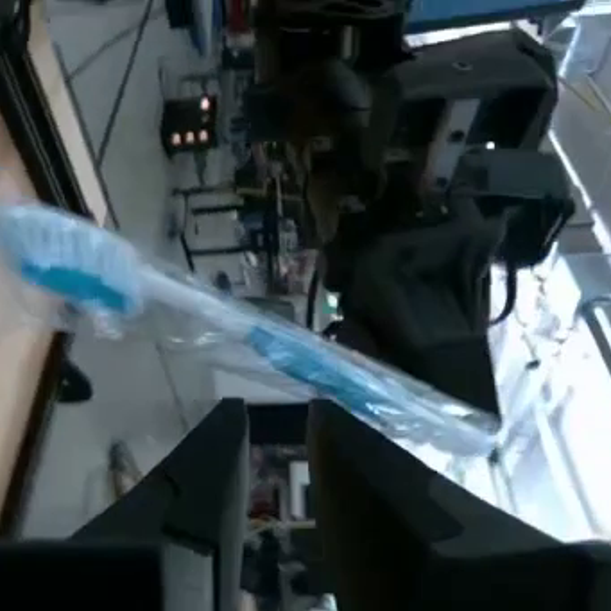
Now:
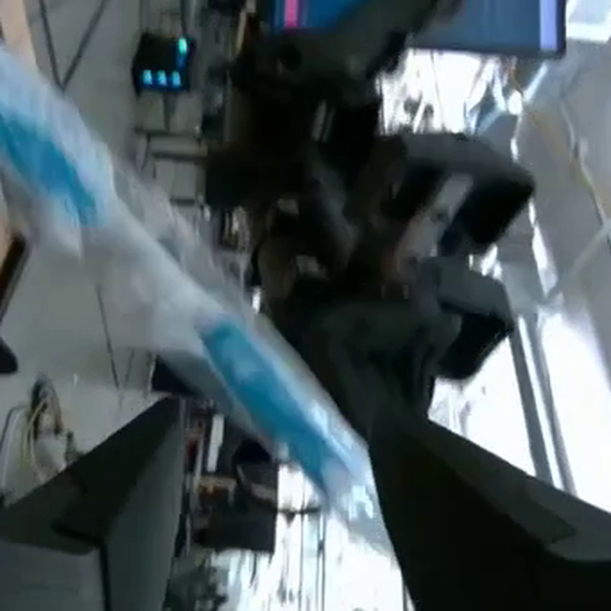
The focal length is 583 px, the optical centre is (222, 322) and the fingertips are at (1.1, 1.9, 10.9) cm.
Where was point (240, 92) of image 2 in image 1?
[265, 36]
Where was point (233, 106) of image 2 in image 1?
[255, 48]
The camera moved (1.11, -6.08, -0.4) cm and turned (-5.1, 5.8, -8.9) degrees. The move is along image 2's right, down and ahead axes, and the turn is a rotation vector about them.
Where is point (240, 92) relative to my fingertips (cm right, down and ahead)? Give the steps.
Match in image 1: (265, 36)
Lens distortion: small
Without the rotation = (265, 36) rotated by (5.1, -5.8, 8.9) degrees = (256, -23)
Shift in y = -23 - 92 = -115 px
Pixels from centre = -23 - 322 = -345 px
Depth = (focal length * move down - pixels from centre * move ahead) / shift = (583 * (-6.08) - (-345) * (-0.4)) / (-115) = (-3544.64 - 138) / (-115) = -3682.64 / (-115) = 32.0 cm
Right of the camera = (x - centre x) * depth / focal length = (240 - 222) * 32.0 / 583 = 1.0 cm
Down from the camera = (y - centre y) * depth / focal length = (92 - 322) * 32.0 / 583 = -12.6 cm
Offset = (right, down, depth) - fingertips = (1.0, -12.6, 32.0) - (1.1, 1.9, 10.9) = (-0.1, -14.5, 21.1) cm
Between the fingers? no
